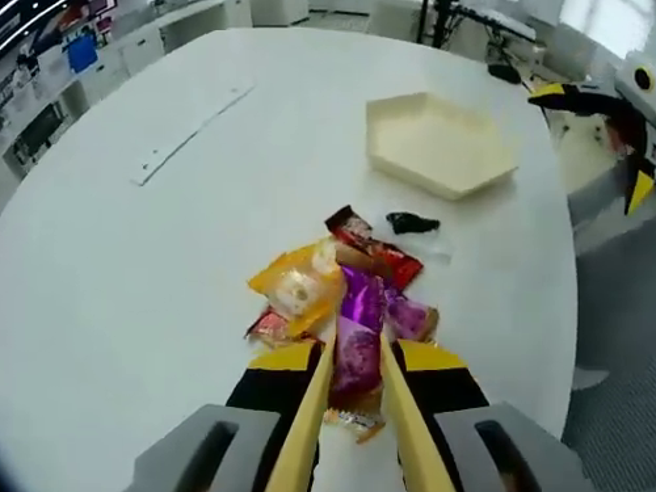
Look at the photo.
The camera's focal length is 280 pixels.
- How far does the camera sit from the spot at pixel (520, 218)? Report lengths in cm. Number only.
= 27.5
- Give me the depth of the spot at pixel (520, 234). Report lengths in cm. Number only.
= 26.3
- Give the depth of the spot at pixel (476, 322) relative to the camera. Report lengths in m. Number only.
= 0.218
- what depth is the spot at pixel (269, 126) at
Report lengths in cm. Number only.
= 38.0
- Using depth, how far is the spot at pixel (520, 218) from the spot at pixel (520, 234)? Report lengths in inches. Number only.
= 1.0
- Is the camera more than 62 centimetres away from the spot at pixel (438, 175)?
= no
